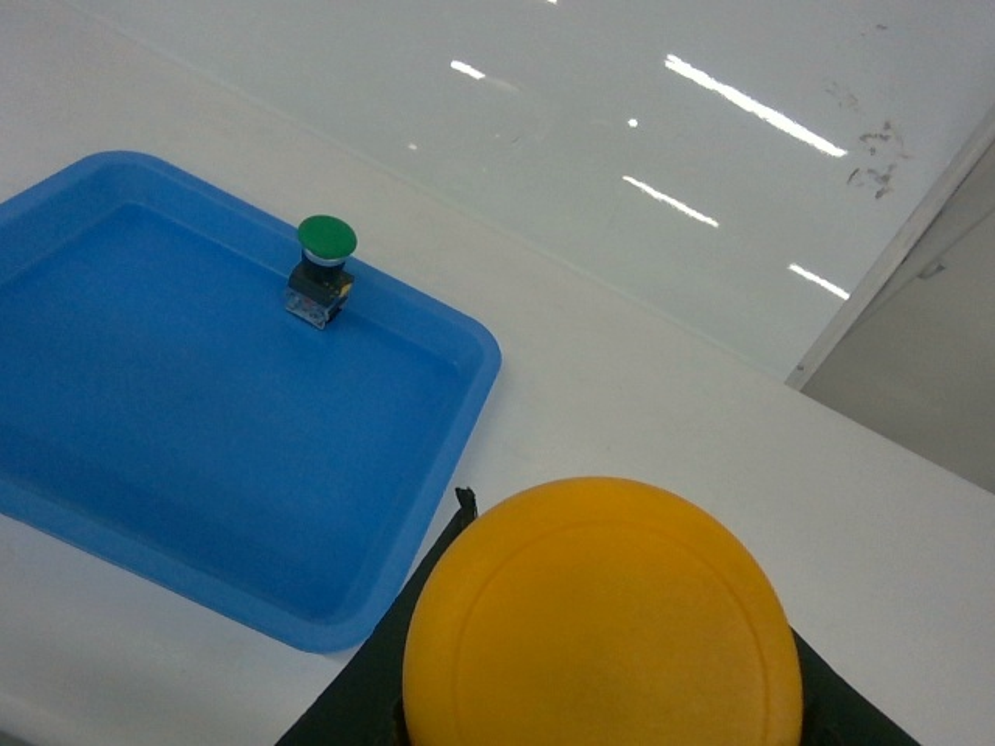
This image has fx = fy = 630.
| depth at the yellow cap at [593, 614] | 6.3 centimeters |
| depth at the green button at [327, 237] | 40.1 centimeters |
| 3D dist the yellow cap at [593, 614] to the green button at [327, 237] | 38.0 centimeters |
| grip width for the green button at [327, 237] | 3.6 centimeters |
